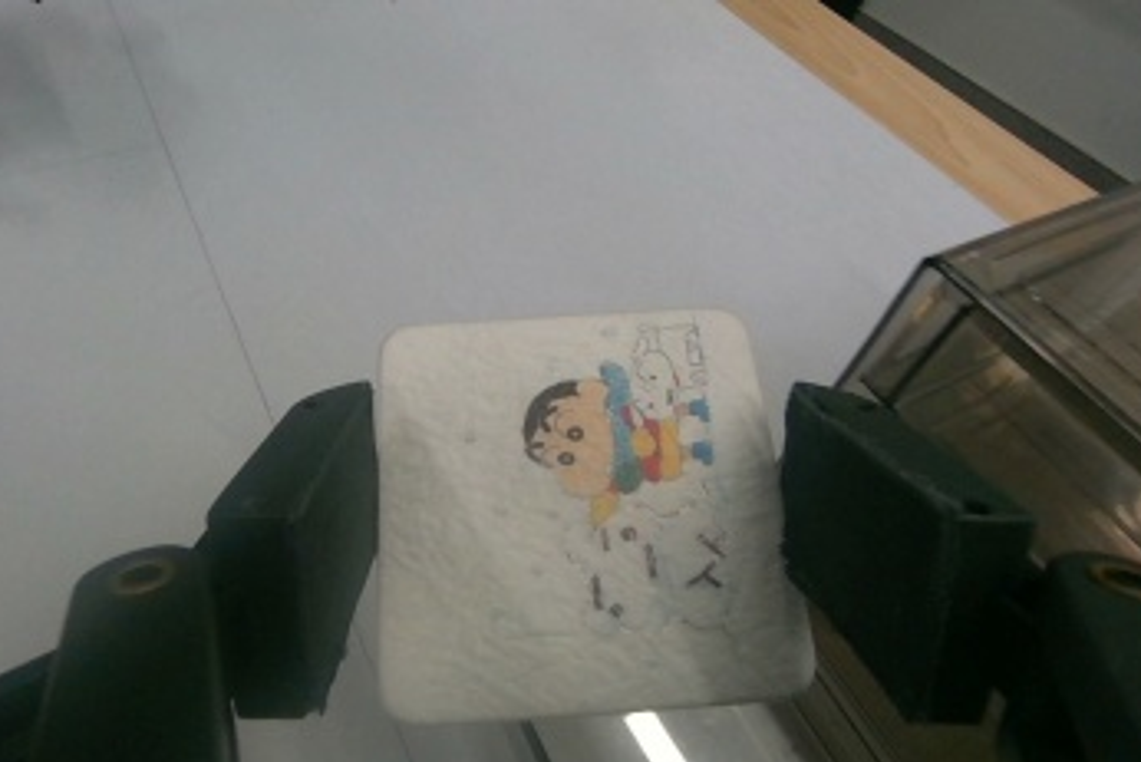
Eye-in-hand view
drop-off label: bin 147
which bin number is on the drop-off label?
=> It's bin 147.
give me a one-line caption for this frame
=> A square white piece with a cartoon print sits between two dark gripper jaws over a pale surface, next to a see-through brownish box.
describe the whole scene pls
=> Two dark gripper jaws are on either side of a square off-white piece with rounded corners, printed with a cartoon child and other small drawings. Behind it is a pale grey surface with a thin line running across it and a wood-coloured strip at the upper right. A transparent brownish box is on the right side.
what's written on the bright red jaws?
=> The jaws aren't red, they're very dark, nearly black, and I can't see any writing on them.
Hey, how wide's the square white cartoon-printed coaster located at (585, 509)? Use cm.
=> 4.9
